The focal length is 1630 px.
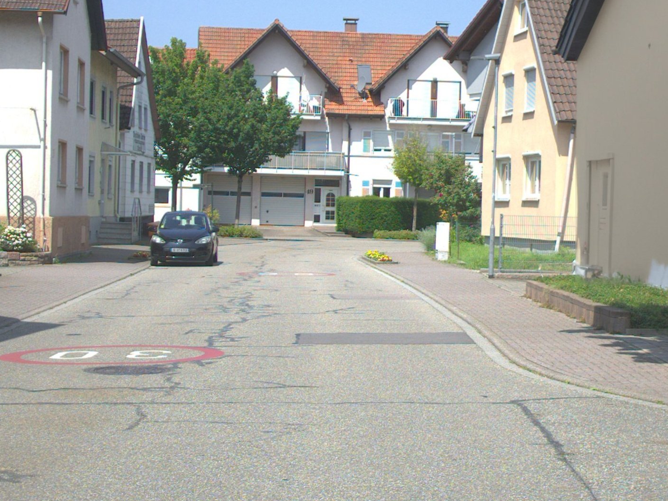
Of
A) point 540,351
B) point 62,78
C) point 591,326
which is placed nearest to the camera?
point 540,351

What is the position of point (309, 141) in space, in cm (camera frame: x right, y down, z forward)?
(-109, -482, 7262)

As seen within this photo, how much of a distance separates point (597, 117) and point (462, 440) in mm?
38074

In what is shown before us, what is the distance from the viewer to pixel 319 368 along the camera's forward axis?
15.9 m

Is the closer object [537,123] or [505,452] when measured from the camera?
[505,452]

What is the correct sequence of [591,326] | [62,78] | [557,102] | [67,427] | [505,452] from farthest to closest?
[557,102], [62,78], [591,326], [67,427], [505,452]

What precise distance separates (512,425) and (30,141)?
30935 millimetres

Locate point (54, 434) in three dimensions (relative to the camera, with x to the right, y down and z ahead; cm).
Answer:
(-194, 127, 1132)

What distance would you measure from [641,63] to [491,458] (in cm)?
1820

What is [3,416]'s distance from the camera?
40.5ft

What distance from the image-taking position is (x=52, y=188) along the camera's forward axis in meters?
41.1

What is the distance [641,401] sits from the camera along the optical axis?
43.6 feet

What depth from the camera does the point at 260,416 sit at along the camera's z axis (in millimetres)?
12367

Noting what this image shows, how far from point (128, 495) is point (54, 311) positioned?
52.3 ft

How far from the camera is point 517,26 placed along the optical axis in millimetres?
54081

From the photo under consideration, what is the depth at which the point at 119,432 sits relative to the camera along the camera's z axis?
37.5 ft

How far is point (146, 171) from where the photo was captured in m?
64.1

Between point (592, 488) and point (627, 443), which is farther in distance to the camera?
point (627, 443)

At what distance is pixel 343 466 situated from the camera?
9.91 metres

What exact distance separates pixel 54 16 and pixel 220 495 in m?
33.6

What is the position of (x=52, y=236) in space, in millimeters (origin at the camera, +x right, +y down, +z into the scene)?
(-7068, -346, 41070)

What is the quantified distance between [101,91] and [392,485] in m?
39.9

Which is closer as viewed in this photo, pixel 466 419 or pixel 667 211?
pixel 466 419
